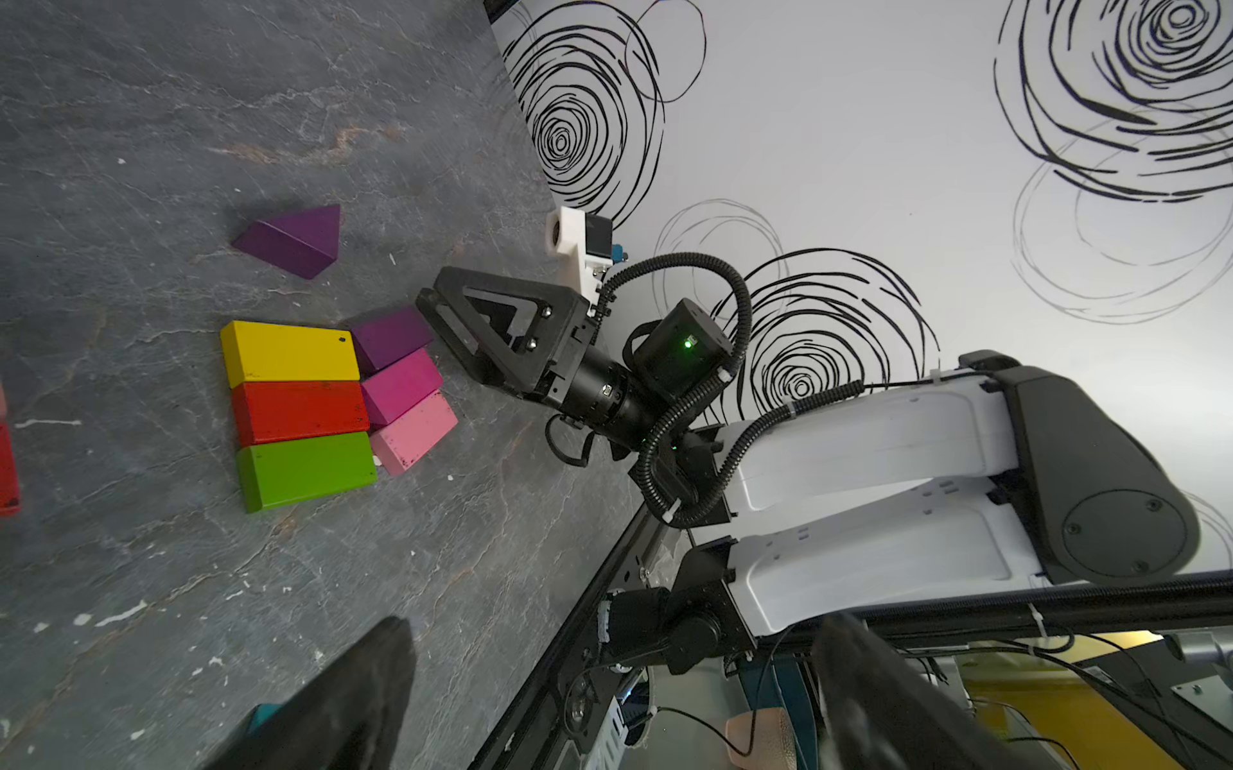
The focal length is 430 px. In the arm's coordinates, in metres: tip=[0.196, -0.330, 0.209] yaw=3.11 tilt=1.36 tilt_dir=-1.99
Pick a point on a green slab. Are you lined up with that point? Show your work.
Green slab: pixel (289, 471)
Where the gripper would land if it went straight down: (179, 684)
Offset right in the image ≈ -0.002 m
Offset up in the image ≈ 0.085 m
Image right, in the arm's axes = (cos(yaw), sin(yaw)) = (cos(3.11), sin(3.11)) = (-1.000, 0.032)
Image up, in the arm's axes = (-sin(yaw), cos(yaw)) = (-0.032, -1.000)
Move = offset right × image right + offset up × image up = -0.002 × (-1.000, 0.032) + 0.085 × (-0.032, -1.000) = (-0.001, -0.085) m
Goal = tip + move = (0.196, -0.330) + (-0.001, -0.085) = (0.195, -0.415) m
Length of the move = √((-0.001)² + (-0.085)²) = 0.085 m
Lined up (within 0.02 m)? 0.085 ≥ 0.02, so no
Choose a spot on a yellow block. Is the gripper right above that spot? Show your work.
Yellow block: pixel (267, 351)
Where the gripper would land if it went straight down: (179, 684)
Offset right in the image ≈ -0.036 m (as if seen from straight overhead; perspective puts the point's pixel right of the landing spot)
Offset up in the image ≈ 0.135 m
Image right, in the arm's axes = (cos(yaw), sin(yaw)) = (cos(3.11), sin(3.11)) = (-1.000, 0.032)
Image up, in the arm's axes = (-sin(yaw), cos(yaw)) = (-0.032, -1.000)
Move = offset right × image right + offset up × image up = -0.036 × (-1.000, 0.032) + 0.135 × (-0.032, -1.000) = (0.032, -0.136) m
Goal = tip + move = (0.196, -0.330) + (0.032, -0.136) = (0.228, -0.466) m
Length of the move = √(0.032² + (-0.136)²) = 0.140 m
Lined up (within 0.02 m)? 0.140 ≥ 0.02, so no
